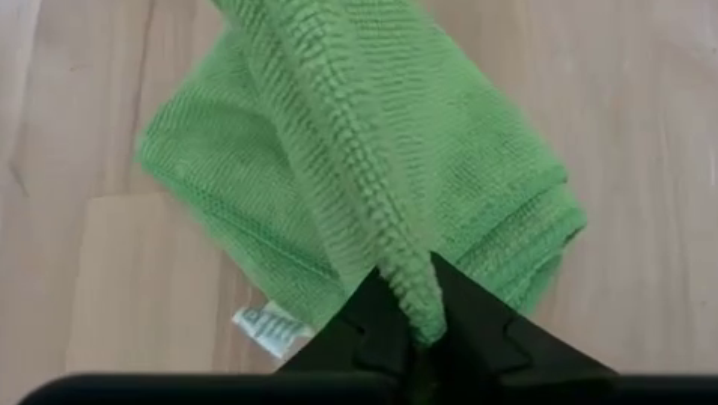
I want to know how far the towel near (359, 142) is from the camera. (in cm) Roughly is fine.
~9 cm
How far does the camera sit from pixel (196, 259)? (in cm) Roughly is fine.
~19 cm
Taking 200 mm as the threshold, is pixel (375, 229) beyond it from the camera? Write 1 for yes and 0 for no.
0
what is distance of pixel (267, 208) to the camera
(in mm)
~164 mm
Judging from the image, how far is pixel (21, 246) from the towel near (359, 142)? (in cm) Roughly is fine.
~18 cm
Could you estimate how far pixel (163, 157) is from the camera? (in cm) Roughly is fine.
~18 cm
